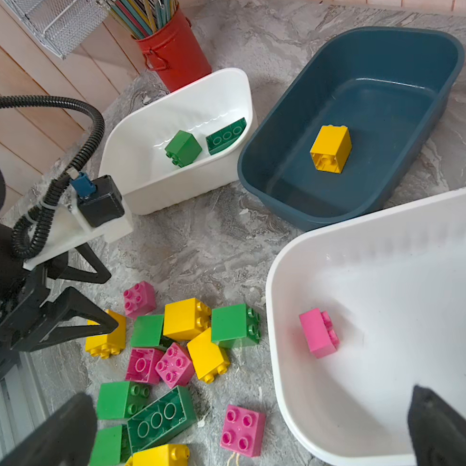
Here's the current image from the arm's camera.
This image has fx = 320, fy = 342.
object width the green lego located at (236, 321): 4.7 cm
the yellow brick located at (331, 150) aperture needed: 4.6 cm
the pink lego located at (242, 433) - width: 3.5 cm
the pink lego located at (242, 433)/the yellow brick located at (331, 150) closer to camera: the pink lego
